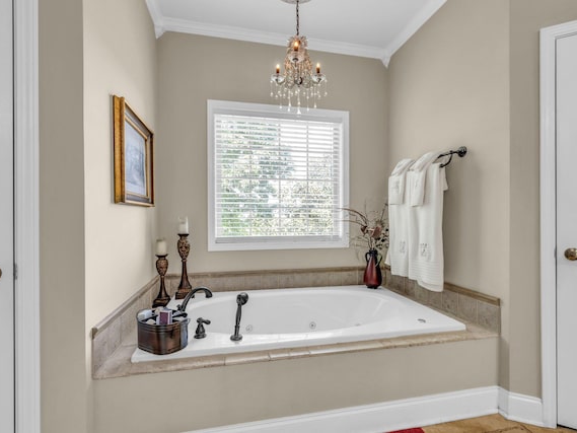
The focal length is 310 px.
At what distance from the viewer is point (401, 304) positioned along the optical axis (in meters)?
2.28

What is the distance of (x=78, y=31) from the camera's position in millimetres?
1246

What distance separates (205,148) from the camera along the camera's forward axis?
257 cm

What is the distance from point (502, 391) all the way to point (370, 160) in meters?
1.97

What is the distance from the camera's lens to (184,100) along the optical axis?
8.25ft

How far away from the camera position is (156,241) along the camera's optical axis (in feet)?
7.59

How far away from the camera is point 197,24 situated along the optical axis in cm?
249

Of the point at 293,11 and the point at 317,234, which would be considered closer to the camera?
the point at 293,11

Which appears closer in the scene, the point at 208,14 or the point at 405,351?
the point at 405,351

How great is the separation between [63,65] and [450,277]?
2482 millimetres

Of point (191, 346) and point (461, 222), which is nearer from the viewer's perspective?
point (191, 346)

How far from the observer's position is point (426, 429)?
163 centimetres

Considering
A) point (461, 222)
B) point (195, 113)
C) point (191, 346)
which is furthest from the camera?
point (195, 113)

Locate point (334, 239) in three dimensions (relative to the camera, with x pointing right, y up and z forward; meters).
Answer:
(0.42, -0.21, 2.83)

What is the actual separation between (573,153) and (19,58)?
2596 mm

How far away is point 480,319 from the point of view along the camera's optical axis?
189 centimetres

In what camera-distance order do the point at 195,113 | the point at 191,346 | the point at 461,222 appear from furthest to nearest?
the point at 195,113
the point at 461,222
the point at 191,346

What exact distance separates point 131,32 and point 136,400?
1971mm

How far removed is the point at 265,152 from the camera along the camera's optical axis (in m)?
2.68

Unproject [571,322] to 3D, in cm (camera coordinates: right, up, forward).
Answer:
(152, -57, 163)

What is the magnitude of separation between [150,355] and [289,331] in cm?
122

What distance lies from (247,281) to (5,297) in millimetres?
1616

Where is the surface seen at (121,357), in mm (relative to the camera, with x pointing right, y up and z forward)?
(-794, -669, 1472)
